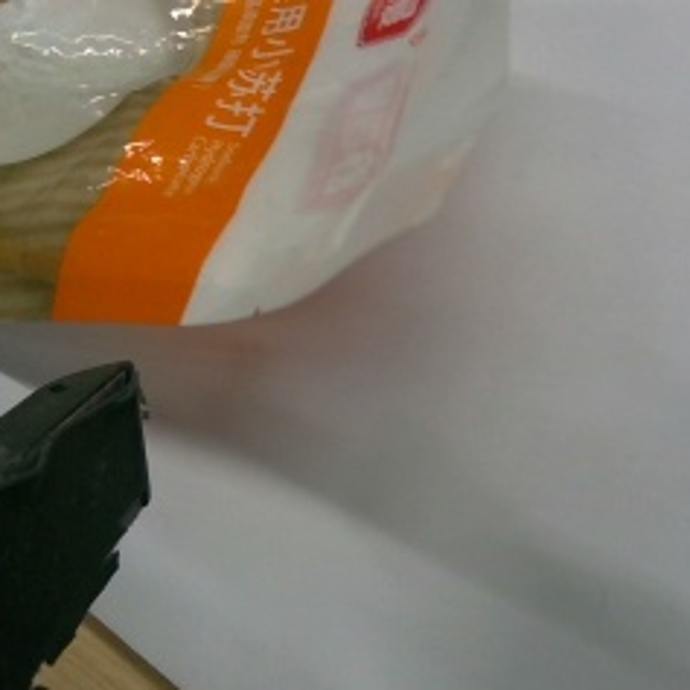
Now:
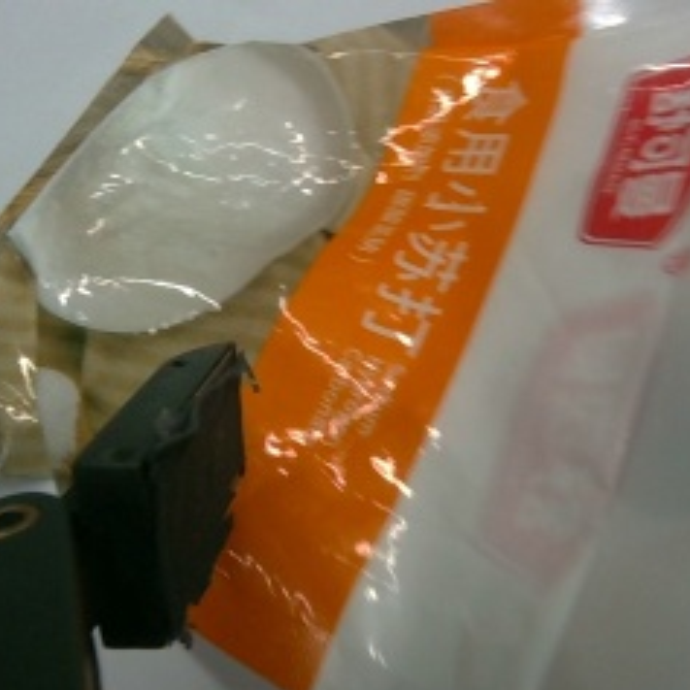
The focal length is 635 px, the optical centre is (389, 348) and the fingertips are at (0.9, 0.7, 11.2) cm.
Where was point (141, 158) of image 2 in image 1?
[9, 46]
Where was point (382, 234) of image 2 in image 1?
[218, 73]
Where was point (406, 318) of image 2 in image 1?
[239, 117]
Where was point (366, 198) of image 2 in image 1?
[204, 56]
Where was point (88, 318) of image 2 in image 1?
out of view
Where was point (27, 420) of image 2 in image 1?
out of view
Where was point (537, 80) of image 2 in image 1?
out of view
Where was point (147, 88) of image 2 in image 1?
[9, 6]
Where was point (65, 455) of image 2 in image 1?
out of view
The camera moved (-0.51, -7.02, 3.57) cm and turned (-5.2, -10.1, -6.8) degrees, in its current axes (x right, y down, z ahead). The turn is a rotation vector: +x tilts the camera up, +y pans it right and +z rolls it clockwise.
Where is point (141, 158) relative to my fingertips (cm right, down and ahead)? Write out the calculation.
Same point in image 1: (9, 46)
Lens distortion: small
Corrected for the turn = (9, 46) rotated by (5.2, 10.1, 6.8) degrees = (172, -36)
Shift in y = -36 - 158 = -194 px
Pixels from centre = -36 - 348 = -384 px
Depth = (focal length × move down - pixels from centre × move ahead) / shift = (635 × (-7.02) - (-384) × 3.57) / (-194) = (-4457.7 - (-1370.88)) / (-194) = -3086.82 / (-194) = 15.9 cm
Right of the camera = (x - centre x) × depth / focal length = (141 - 389) × 15.9 / 635 = -6.2 cm
Down from the camera = (y - centre y) × depth / focal length = (158 - 348) × 15.9 / 635 = -4.8 cm
Offset = (right, down, depth) - fingertips = (-6.2, -4.8, 15.9) - (0.9, 0.7, 11.2) = (-7.1, -5.5, 4.7) cm
Between the fingers? no
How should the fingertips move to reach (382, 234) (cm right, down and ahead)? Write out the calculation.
Same point in image 1: (218, 73)
Lens distortion: small
Corrected for the turn = (218, 73) rotated by (5.2, 10.1, 6.8) degrees = (366, -2)
Shift in y = -2 - 234 = -236 px
Pixels from centre = -2 - 348 = -350 px
Depth = (focal length × move down - pixels from centre × move ahead) / shift = (635 × (-7.02) - (-350) × 3.57) / (-236) = (-4457.7 - (-1249.5)) / (-236) = -3208.2 / (-236) = 13.6 cm
Right of the camera = (x - centre x) × depth / focal length = (382 - 389) × 13.6 / 635 = -0.1 cm
Down from the camera = (y - centre y) × depth / focal length = (234 - 348) × 13.6 / 635 = -2.4 cm
Offset = (right, down, depth) - fingertips = (-0.1, -2.4, 13.6) - (0.9, 0.7, 11.2) = (-1.0, -3.1, 2.4) cm
Between the fingers? no
